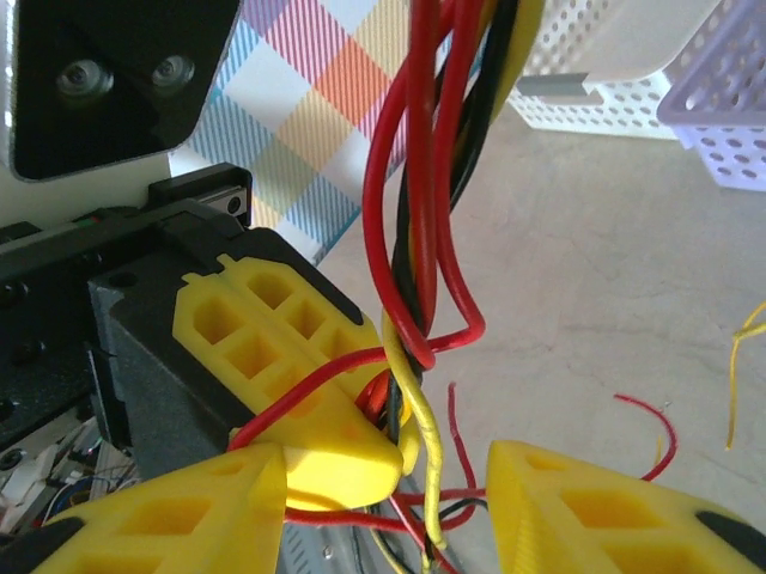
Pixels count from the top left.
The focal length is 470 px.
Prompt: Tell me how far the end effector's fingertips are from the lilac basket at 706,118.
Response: Close to 281 mm.

